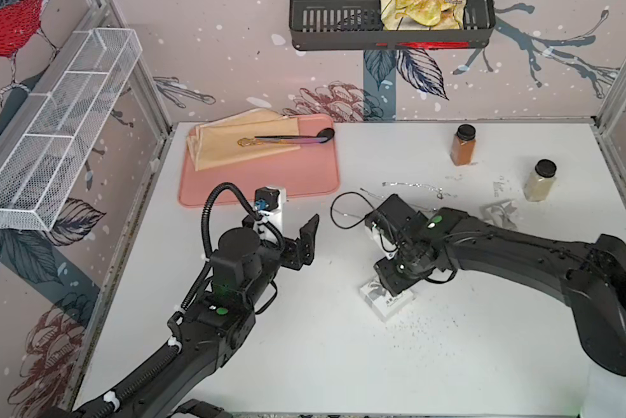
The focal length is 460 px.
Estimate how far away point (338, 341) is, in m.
0.874
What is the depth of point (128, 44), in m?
0.891
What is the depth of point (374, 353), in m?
0.863
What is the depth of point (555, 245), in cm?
54.2
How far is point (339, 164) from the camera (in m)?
1.141
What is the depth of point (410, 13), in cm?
88.5
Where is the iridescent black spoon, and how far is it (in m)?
(327, 135), 1.181 m
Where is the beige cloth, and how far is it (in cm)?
(213, 144), 118.5 cm
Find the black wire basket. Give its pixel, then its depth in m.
(326, 15), 0.955 m
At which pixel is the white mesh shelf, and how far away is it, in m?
(58, 124), 0.801 m
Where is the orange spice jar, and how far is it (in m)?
(463, 148), 1.104 m
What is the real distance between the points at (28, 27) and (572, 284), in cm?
92.6
